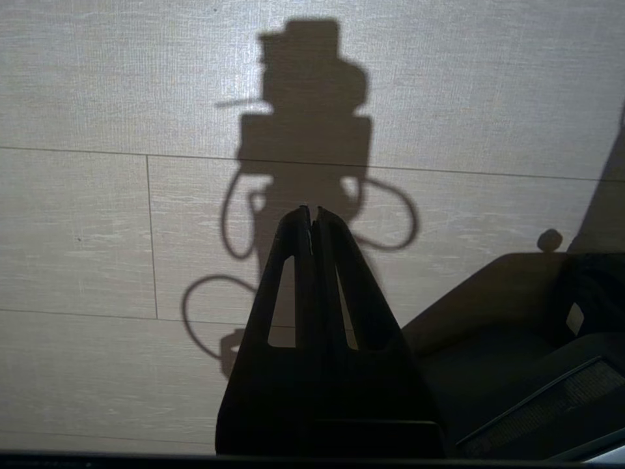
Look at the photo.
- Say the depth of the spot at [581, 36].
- 41.0 centimeters
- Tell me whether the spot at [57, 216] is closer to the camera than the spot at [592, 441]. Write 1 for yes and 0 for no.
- 0
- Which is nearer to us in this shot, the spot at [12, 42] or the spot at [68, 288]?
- The spot at [12, 42]
